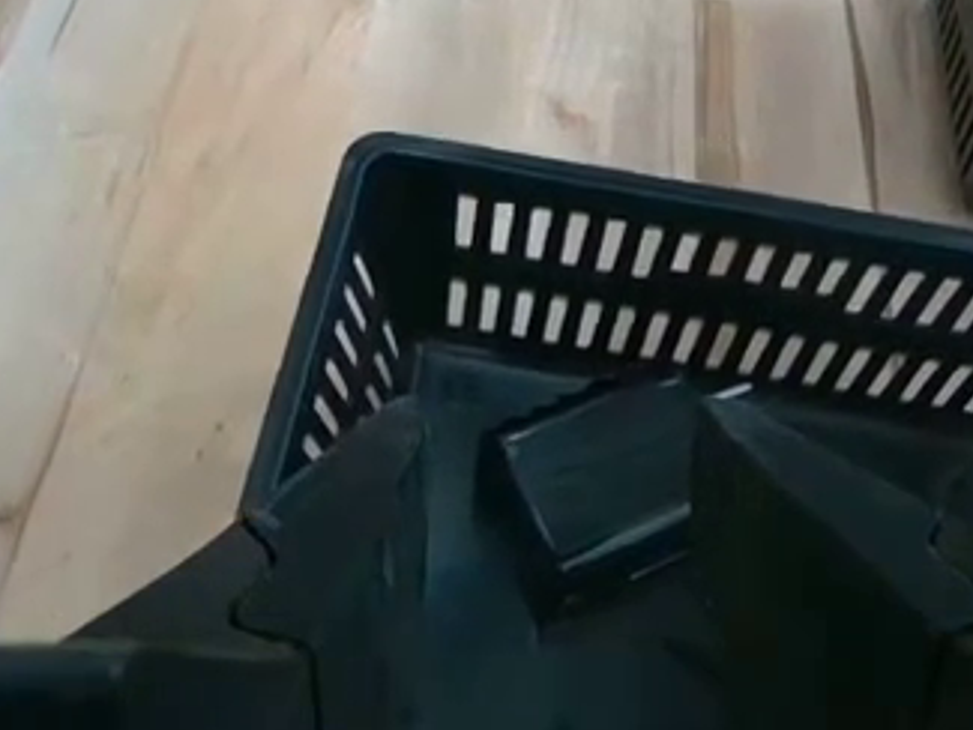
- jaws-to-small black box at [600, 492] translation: Right 1 centimeter, down 4 centimeters, forward 5 centimeters
